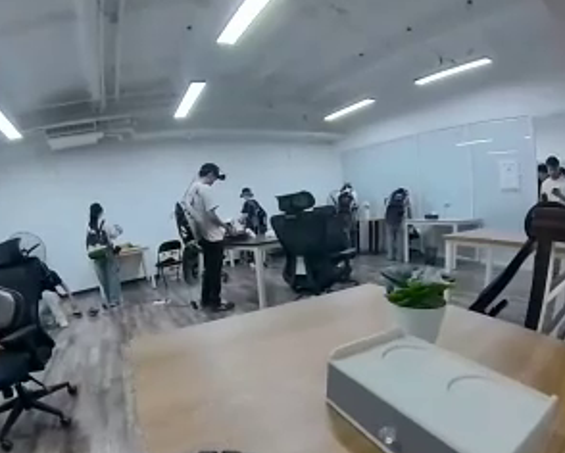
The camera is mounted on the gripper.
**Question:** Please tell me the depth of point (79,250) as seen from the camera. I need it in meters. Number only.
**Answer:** 4.22

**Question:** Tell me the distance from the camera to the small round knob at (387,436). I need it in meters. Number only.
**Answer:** 0.26

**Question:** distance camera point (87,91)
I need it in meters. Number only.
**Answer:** 3.86

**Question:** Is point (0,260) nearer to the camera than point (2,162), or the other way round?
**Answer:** point (0,260)

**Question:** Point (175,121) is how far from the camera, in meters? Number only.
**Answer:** 5.13

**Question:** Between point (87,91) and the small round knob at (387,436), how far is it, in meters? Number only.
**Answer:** 5.28

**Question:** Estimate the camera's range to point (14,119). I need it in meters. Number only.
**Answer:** 3.53

